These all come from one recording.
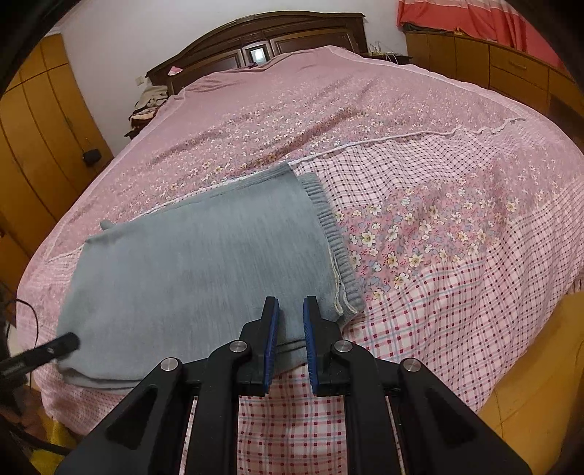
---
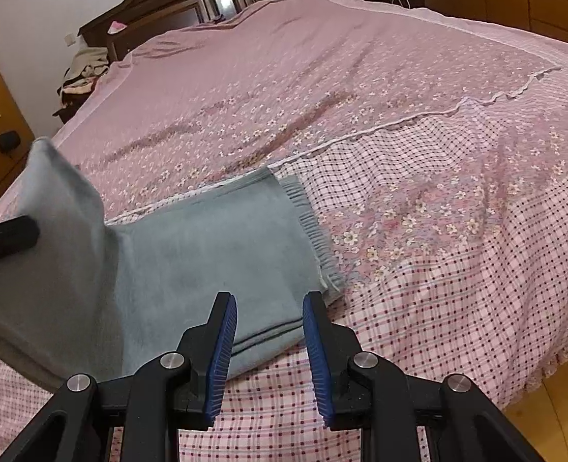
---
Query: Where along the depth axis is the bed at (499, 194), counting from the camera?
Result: approx. 8.3 in
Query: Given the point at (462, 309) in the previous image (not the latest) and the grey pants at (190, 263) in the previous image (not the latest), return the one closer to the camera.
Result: the point at (462, 309) in the previous image (not the latest)
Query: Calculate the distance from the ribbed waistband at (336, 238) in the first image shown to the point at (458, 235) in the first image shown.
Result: approx. 3.8 in
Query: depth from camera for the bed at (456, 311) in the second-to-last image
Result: approx. 4.2 in
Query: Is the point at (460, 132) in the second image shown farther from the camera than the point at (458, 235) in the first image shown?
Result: yes
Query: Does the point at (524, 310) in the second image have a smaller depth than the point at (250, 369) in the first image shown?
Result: no
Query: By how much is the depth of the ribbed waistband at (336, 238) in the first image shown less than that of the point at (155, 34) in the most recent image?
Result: 61.6 in
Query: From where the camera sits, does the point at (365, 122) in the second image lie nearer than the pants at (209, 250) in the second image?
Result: no
